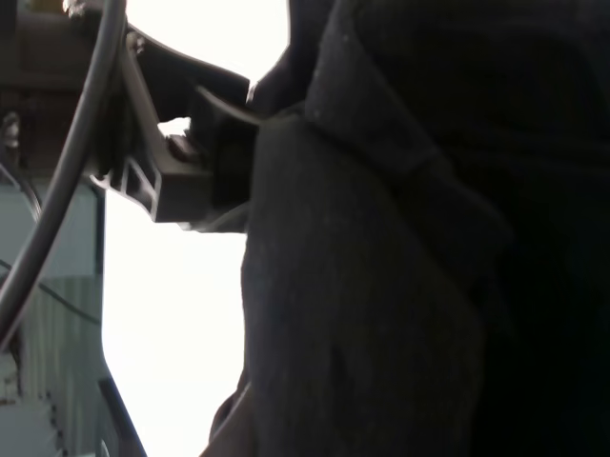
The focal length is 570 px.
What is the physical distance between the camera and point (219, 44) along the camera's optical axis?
0.376 meters

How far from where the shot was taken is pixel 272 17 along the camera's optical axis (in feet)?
1.021

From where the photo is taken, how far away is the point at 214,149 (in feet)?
0.616

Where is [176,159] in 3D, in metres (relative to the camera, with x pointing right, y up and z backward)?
(-0.040, 0.023, -0.181)

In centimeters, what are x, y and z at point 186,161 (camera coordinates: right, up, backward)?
(-3.7, 2.3, -18.2)

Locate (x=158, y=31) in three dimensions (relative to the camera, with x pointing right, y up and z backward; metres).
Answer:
(-0.119, 0.167, -0.479)

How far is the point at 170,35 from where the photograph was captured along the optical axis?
45.7 centimetres

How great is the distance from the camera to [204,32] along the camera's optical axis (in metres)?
0.396

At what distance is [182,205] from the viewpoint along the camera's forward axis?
180mm

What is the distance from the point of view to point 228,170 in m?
0.189

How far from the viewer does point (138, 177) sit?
0.622 ft

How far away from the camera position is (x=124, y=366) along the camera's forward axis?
0.659 metres
